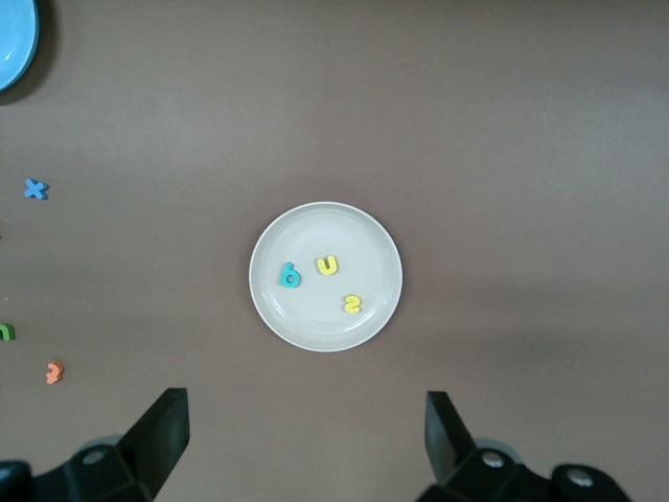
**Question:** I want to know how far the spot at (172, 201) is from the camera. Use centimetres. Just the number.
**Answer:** 54.0

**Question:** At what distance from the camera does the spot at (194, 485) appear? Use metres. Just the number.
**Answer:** 0.603

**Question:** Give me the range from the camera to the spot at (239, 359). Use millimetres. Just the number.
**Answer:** 571

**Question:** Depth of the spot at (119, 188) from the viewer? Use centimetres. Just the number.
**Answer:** 54.1

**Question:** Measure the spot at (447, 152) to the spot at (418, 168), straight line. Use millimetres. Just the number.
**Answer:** 42

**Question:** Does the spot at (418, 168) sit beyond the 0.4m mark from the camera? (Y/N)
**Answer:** Y

